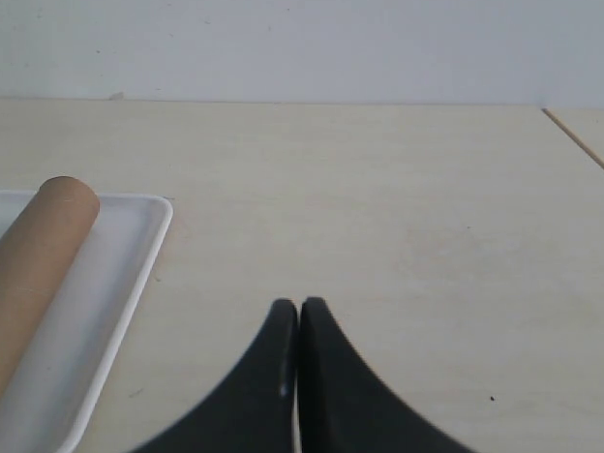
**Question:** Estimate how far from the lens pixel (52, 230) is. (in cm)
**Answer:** 34.6

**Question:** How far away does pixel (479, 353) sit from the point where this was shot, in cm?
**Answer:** 32.5

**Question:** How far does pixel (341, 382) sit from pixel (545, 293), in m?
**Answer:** 0.341

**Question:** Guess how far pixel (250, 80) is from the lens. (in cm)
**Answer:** 63.2

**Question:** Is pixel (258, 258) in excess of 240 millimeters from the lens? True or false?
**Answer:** True.

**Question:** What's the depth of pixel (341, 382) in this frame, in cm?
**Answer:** 8.0

